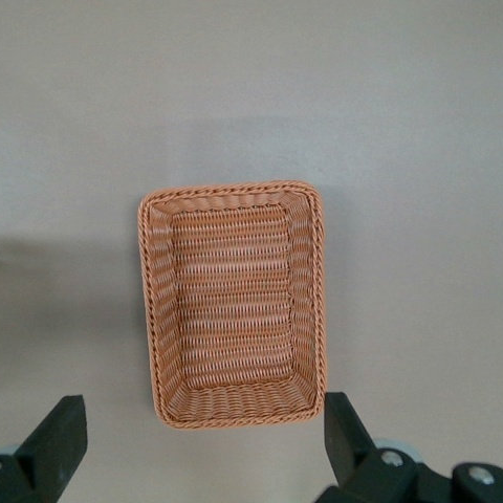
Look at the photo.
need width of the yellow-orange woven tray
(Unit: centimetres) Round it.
24 cm
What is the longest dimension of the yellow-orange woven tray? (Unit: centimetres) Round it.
34 cm
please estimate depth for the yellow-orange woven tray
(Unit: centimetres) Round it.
60 cm
